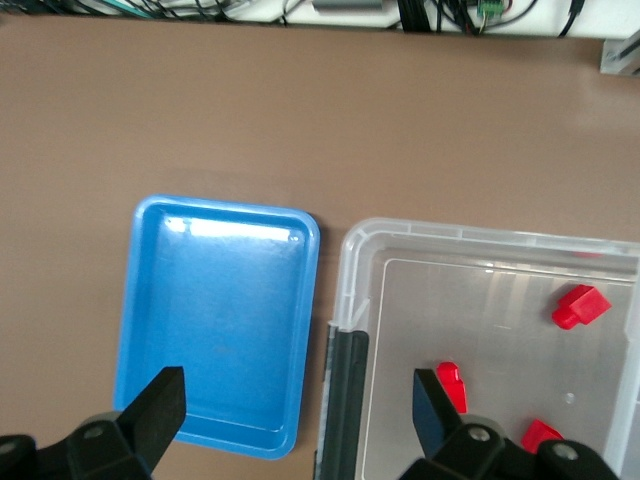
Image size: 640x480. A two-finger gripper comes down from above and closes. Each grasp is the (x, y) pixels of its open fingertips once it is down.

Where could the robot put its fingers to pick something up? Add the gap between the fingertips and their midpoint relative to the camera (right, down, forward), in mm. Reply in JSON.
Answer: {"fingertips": [[565, 281], [582, 326]], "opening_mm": 58, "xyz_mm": [309, 74, 474]}

